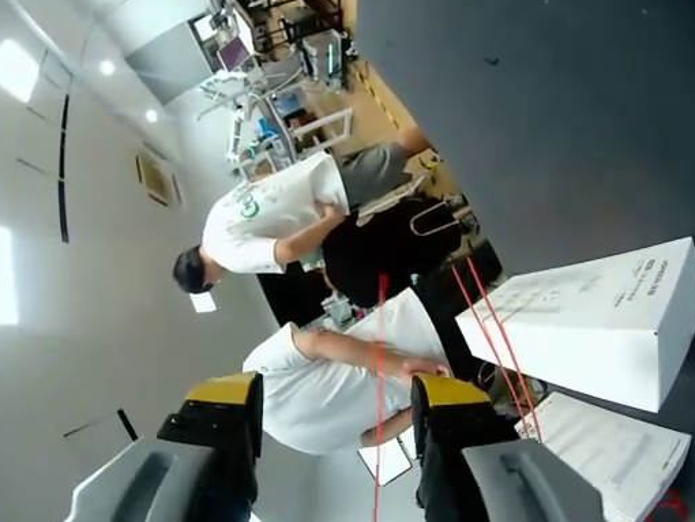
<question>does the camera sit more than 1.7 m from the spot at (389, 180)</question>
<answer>no</answer>
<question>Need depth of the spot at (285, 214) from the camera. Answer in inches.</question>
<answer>The spot at (285, 214) sits about 43.3 in away.</answer>
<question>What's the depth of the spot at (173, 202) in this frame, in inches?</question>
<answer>I'd estimate 143.0 in.</answer>
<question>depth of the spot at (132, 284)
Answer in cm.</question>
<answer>207.3 cm.</answer>
